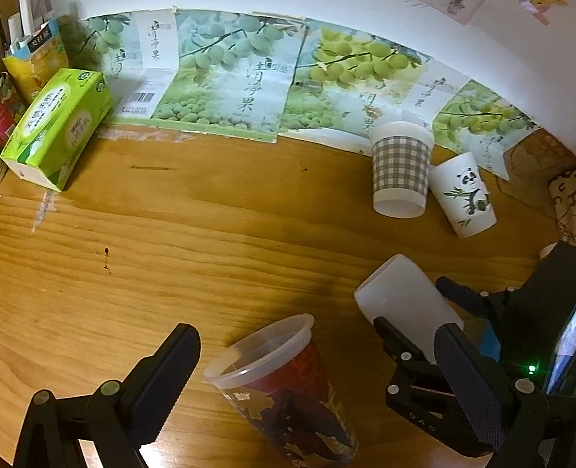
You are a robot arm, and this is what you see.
I want to know how far the spot at <310, 355> is from the camera. Answer in a sentence. -> The estimated depth of the spot at <310, 355> from the camera is 164 millimetres.
Which object has the greater depth, the spot at <200, 60> or the red printed cup? Answer in a sentence. -> Measured from the camera, the farther of the spot at <200, 60> and the red printed cup is the spot at <200, 60>.
